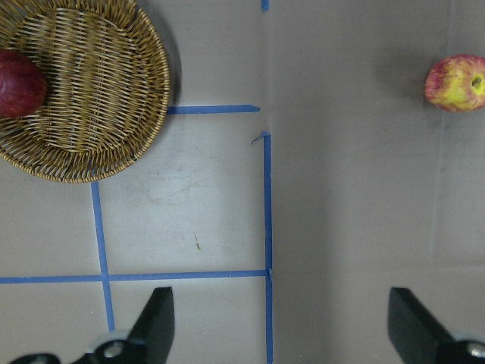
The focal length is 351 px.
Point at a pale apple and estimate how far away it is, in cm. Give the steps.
Location: (455, 83)
Edges: (454, 55), (454, 111)
Apparent span = 111 - 55 = 56 px
Real span ~ 6.5 cm
Distance = focal length * real span / apparent span = 351 * 6.5 / 56 = 40.7 cm
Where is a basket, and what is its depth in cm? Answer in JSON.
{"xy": [115, 114], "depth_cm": 45.5}
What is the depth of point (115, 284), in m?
0.51
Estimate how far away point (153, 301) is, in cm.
13.4
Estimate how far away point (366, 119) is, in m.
0.47
